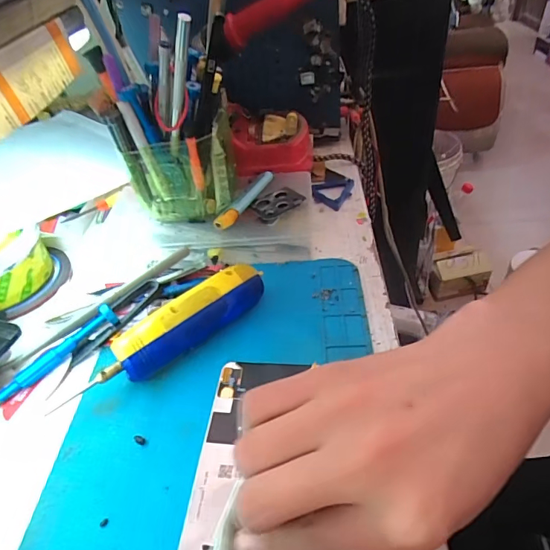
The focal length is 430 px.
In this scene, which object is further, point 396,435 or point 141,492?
point 141,492

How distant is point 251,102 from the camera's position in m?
0.512

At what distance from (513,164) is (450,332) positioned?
2355mm

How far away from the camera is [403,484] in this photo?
159 mm

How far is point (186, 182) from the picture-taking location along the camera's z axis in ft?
1.171

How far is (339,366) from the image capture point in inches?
8.03

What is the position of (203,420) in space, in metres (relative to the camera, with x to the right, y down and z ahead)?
(-0.045, 0.092, 0.272)

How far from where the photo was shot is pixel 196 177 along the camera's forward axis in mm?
355

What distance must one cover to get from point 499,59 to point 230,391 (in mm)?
2239

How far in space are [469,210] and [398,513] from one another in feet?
5.973

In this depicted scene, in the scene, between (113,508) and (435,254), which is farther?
(435,254)

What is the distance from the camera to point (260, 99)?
512 millimetres

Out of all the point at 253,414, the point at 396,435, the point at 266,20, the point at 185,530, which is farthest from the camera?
the point at 266,20

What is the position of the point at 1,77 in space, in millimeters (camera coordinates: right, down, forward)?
(-183, -132, 275)

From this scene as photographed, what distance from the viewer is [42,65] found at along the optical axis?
1.045ft

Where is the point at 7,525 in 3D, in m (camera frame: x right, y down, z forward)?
(-0.149, 0.139, 0.238)

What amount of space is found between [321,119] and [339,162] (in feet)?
0.347

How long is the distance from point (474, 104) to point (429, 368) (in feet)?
6.941

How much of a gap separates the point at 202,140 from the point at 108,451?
232 millimetres

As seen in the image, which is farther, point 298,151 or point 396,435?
point 298,151

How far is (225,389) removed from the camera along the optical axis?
0.923 feet

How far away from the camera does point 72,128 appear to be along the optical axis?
0.527m

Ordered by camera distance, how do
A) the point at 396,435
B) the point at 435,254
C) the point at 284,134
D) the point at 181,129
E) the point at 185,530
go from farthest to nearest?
the point at 435,254, the point at 284,134, the point at 181,129, the point at 185,530, the point at 396,435
